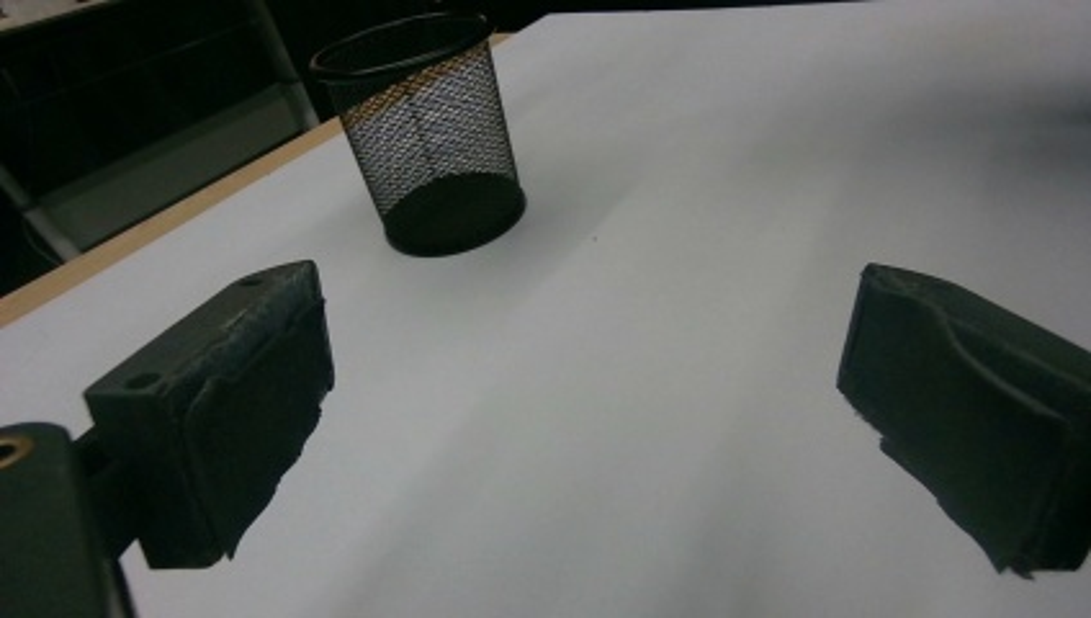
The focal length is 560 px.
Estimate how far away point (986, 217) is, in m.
0.244
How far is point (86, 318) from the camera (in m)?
0.310
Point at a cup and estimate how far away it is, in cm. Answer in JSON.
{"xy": [428, 135], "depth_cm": 26.0}
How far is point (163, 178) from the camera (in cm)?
157.2
